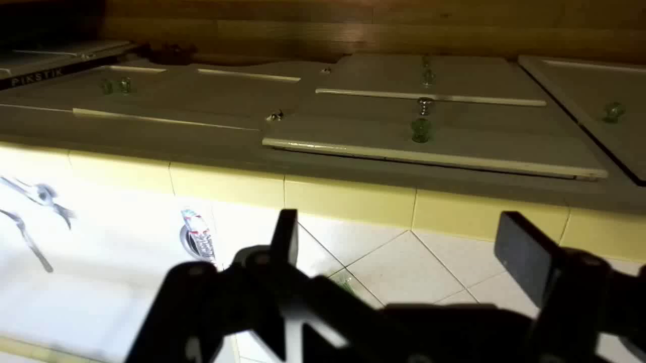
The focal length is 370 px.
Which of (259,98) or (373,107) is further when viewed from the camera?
(259,98)

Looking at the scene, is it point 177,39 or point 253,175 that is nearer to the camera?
point 253,175

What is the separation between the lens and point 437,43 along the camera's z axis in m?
1.070

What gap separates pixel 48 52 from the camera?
1106 millimetres

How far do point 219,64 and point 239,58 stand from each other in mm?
73

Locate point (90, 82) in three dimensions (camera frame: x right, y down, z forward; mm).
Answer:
(-556, -236, 876)

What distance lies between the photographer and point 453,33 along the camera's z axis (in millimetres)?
1047

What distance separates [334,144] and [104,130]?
0.375 metres

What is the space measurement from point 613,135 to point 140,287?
1009 millimetres

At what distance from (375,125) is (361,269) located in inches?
9.09

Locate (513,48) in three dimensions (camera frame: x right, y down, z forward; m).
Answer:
(0.523, -0.374, 1.033)

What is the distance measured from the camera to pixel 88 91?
798mm

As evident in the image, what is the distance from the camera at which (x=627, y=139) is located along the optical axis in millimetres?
533

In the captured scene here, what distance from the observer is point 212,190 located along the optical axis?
1.555 ft

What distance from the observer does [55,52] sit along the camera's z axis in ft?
3.621

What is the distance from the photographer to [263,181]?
0.449 metres
